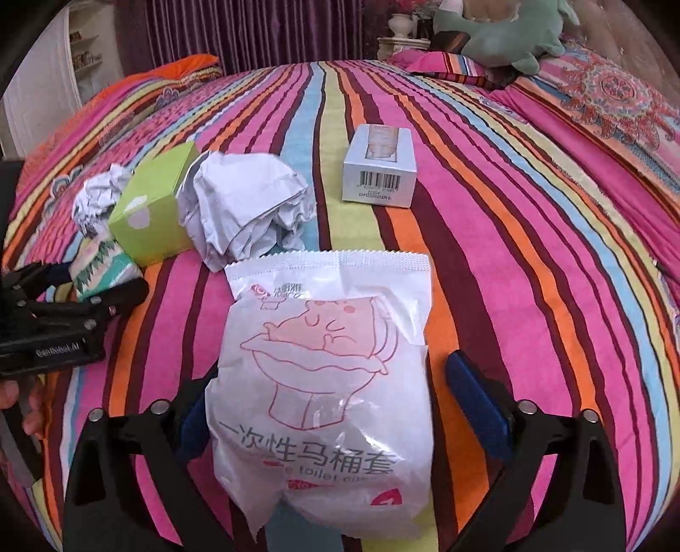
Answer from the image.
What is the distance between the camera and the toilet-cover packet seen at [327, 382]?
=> 7 cm.
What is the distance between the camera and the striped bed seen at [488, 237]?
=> 15 cm.
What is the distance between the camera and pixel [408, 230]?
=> 16 cm.
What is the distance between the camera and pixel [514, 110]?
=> 41 cm.
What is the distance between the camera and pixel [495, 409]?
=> 7 cm.
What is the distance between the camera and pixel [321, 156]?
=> 22 cm.
